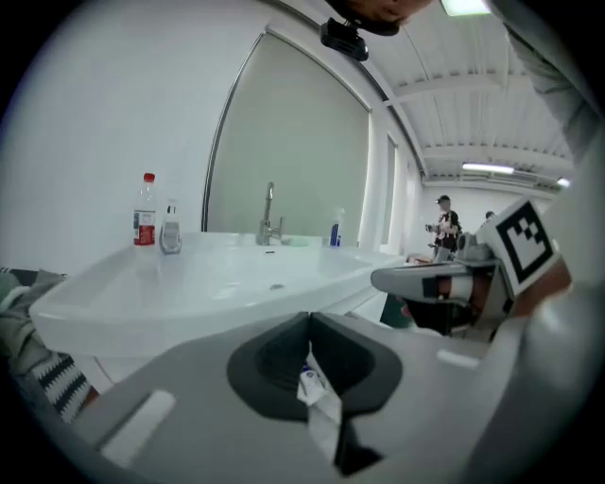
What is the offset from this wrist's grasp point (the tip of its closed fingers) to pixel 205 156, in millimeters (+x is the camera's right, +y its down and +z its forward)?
(-405, -396, 342)

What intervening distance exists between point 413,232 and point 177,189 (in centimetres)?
378.1

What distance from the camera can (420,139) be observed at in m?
1.801

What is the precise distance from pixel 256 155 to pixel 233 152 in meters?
0.135

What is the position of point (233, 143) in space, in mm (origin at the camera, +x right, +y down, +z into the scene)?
(-381, -531, 630)

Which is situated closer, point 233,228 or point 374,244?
point 233,228

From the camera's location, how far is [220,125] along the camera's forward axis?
1.818 feet

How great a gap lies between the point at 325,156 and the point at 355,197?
56.9 centimetres

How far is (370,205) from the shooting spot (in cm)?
150.2

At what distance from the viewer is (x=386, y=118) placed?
1293 millimetres

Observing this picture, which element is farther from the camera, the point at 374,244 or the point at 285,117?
the point at 374,244

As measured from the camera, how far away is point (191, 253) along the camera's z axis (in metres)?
0.368

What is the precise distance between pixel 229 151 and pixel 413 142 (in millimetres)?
3025

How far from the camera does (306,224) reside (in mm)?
1071

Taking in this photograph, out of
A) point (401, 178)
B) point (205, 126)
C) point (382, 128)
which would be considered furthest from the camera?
point (401, 178)

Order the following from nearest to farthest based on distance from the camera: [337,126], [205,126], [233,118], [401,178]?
[205,126], [233,118], [337,126], [401,178]

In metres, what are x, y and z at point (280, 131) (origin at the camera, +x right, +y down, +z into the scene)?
(-0.156, -0.698, 0.765)

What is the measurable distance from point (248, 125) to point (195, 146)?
1.248 ft

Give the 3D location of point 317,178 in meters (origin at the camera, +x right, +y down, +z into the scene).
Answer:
(0.094, -0.487, 1.032)

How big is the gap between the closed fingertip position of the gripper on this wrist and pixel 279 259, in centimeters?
46.7

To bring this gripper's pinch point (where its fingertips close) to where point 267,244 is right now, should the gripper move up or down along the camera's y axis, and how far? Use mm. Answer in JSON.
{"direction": "up", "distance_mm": 42}

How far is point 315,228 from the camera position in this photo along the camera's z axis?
3.722 feet

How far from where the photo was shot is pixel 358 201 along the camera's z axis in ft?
4.788

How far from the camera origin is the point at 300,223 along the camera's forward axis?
103.0cm

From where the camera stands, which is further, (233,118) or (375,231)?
(375,231)

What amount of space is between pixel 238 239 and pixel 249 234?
5.5 cm

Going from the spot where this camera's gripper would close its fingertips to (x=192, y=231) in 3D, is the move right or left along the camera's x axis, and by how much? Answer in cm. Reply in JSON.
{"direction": "left", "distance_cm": 45.8}
